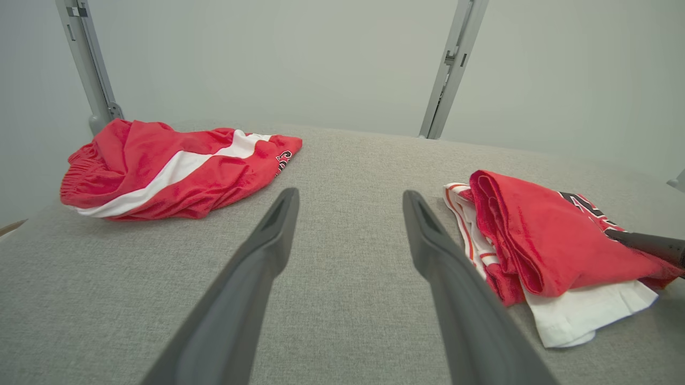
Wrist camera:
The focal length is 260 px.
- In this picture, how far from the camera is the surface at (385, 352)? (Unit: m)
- The camera is separated from the surface at (385, 352) by 0.180 m.
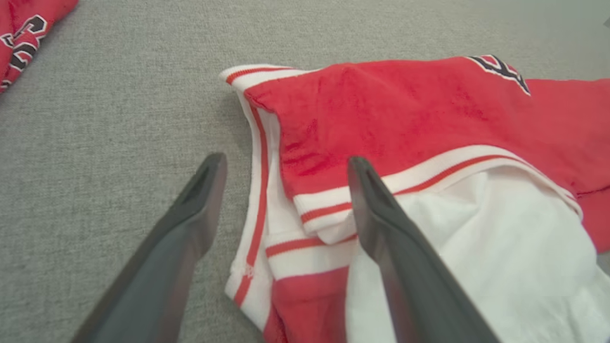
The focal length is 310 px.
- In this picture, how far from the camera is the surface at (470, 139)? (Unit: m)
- The camera is separated from the surface at (470, 139) by 0.160 m.
